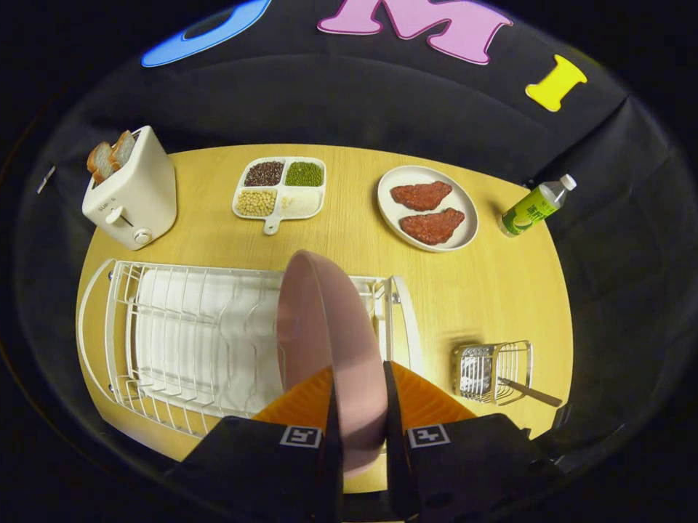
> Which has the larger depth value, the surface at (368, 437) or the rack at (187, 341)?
The rack at (187, 341)
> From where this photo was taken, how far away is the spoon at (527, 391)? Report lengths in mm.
202 millimeters
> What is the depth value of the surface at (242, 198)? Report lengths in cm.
37.6 centimeters
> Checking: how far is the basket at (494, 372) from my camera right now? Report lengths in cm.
22.1 centimeters
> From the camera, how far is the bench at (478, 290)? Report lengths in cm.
37.0 centimeters
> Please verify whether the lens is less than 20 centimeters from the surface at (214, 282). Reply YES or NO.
NO
